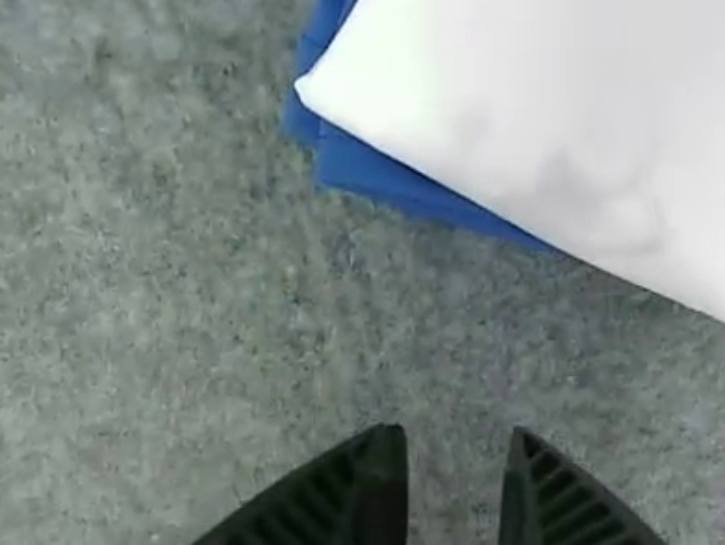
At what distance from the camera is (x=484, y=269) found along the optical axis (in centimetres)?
24.1

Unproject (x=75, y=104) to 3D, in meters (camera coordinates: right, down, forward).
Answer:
(-0.077, -0.045, 0.239)

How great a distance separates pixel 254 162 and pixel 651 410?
13.7cm

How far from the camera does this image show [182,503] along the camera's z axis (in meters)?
0.262

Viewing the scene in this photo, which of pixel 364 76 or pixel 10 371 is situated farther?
pixel 10 371

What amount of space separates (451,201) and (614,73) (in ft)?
0.174

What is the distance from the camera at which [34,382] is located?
25.7cm

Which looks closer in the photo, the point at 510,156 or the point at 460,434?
the point at 510,156

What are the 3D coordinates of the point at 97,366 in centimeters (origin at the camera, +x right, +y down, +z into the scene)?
(-7.7, 2.8, 25.5)

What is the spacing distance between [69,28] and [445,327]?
0.130 metres

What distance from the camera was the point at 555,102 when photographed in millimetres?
169

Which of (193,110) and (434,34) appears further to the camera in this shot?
(193,110)

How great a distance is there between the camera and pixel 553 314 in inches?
9.56

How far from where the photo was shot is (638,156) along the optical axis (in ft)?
0.560

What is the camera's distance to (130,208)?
9.62 inches

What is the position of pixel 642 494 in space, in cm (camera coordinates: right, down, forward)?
(8.6, 6.8, 25.2)

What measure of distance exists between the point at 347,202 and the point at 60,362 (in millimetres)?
97

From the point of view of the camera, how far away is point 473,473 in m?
0.253

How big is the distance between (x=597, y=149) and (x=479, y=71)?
29 millimetres

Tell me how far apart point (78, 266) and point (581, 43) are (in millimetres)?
155

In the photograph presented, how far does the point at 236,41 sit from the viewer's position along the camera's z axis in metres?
0.233
